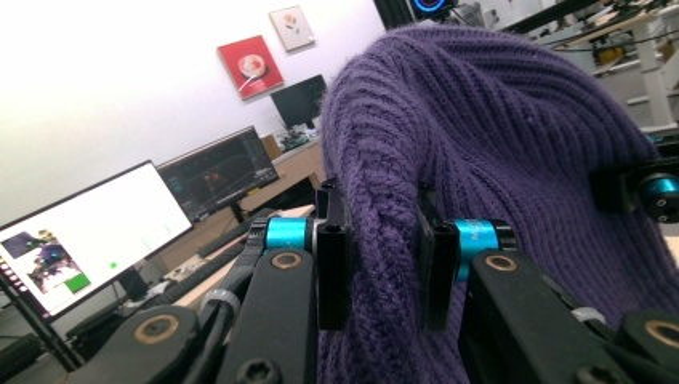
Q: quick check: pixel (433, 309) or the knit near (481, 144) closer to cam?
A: Of the knit near (481, 144) and pixel (433, 309), the one nearer the lens is pixel (433, 309).
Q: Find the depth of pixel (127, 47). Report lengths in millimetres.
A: From the viewpoint of this photo, pixel (127, 47) is 2702 millimeters away.
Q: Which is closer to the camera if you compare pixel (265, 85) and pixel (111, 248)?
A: Between pixel (265, 85) and pixel (111, 248), the one more in the foreground is pixel (111, 248).
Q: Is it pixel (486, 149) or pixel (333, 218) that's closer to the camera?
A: Between pixel (333, 218) and pixel (486, 149), the nearer to the camera turns out to be pixel (333, 218).
